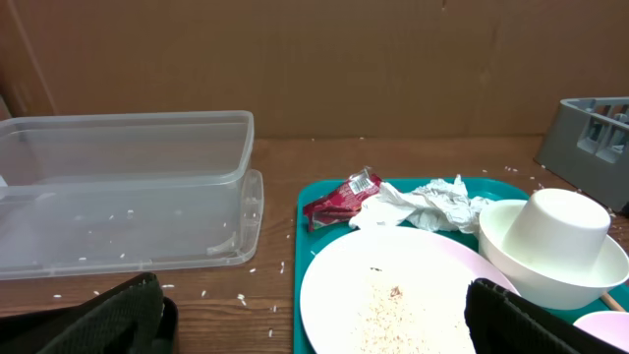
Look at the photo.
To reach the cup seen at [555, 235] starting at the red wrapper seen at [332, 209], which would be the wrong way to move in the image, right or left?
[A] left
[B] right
[A] left

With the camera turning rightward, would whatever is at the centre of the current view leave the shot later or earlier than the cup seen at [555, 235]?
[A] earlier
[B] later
[A] earlier

